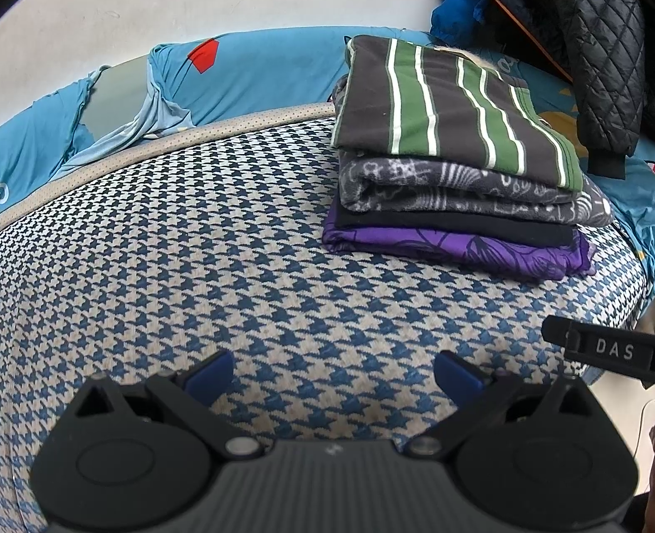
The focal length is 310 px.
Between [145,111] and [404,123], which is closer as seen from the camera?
[404,123]

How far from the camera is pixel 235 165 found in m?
0.391

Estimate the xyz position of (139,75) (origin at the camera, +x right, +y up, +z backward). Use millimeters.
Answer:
(-314, 323, -373)

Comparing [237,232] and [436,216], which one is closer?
[436,216]

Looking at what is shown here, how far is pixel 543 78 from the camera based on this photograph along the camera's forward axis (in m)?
0.400

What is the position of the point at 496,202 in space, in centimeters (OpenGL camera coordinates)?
(14.8, 5.7, -24.0)

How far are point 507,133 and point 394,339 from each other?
207 millimetres

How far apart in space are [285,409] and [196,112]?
1.570ft

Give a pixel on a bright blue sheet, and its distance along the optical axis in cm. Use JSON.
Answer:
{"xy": [260, 73], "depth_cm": 45.5}

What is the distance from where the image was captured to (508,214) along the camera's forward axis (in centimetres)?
24.3

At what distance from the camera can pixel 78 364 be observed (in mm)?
204

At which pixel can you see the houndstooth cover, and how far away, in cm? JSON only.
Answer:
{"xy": [201, 253], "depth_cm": 29.4}

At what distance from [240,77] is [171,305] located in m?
0.408

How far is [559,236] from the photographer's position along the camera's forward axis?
0.242 meters

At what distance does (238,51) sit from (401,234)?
43.6 centimetres

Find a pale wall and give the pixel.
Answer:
[159, 19]

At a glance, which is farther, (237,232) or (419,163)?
(237,232)

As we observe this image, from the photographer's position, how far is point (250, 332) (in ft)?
0.762

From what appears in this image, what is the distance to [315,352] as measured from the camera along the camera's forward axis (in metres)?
0.223

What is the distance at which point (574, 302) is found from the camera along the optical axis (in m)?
0.251
